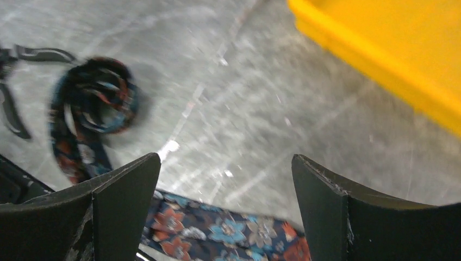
Along the gripper's pointing direction, the yellow tray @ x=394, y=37 lies ahead of the fingertips by 18.7 cm.
Relative to the gripper, the yellow tray is on the right.
